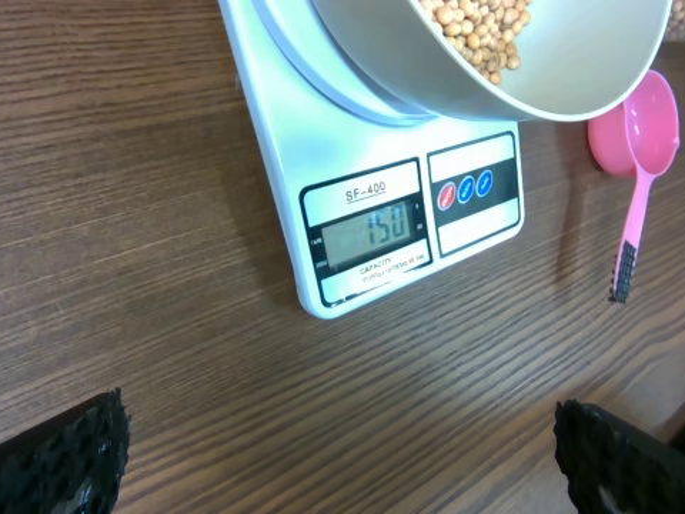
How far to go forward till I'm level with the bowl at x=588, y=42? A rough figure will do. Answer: 15 cm
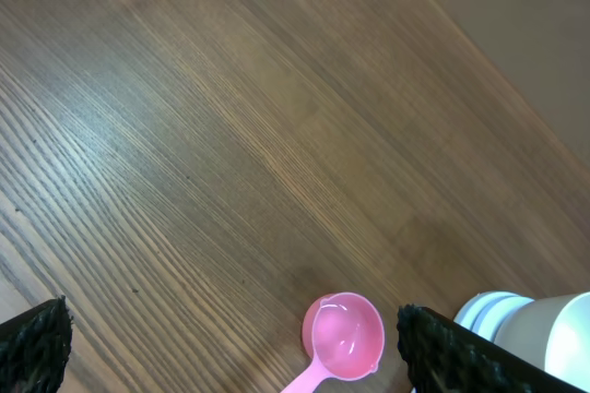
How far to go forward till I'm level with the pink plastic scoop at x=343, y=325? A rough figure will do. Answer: 18 cm
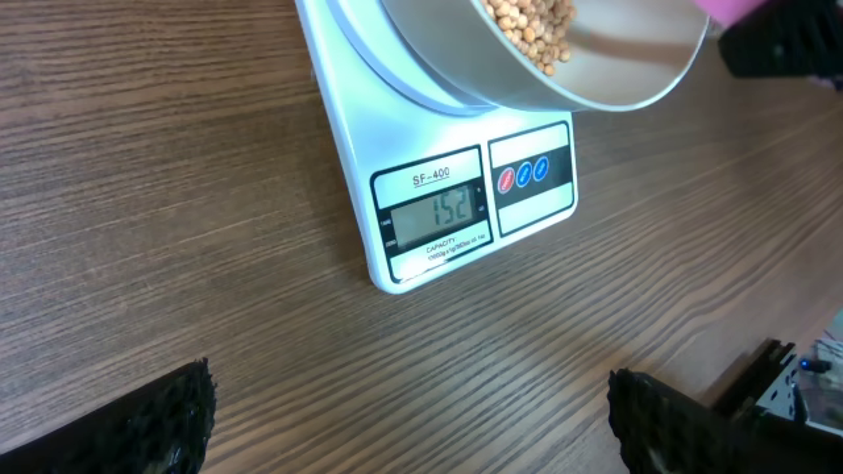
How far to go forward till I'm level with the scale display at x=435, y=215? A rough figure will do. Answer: 13 cm
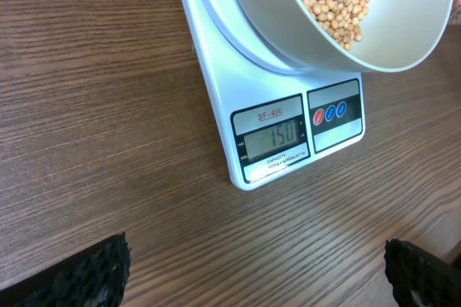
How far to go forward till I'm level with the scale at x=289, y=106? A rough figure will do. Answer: 14 cm
